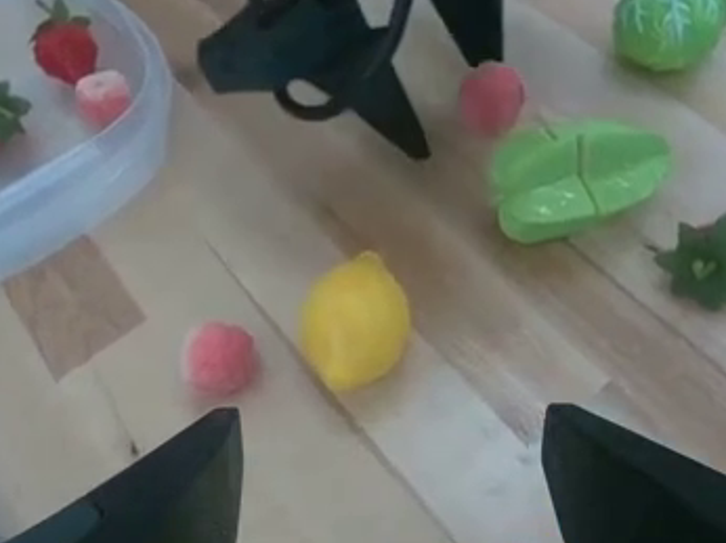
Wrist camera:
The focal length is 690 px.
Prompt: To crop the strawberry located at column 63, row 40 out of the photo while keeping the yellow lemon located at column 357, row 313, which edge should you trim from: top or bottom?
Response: Top

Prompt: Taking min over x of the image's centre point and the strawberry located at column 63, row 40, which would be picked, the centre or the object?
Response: The object

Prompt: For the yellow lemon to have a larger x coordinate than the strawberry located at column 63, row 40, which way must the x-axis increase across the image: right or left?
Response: Right

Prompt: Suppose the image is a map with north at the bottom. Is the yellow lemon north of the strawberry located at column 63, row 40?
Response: Yes

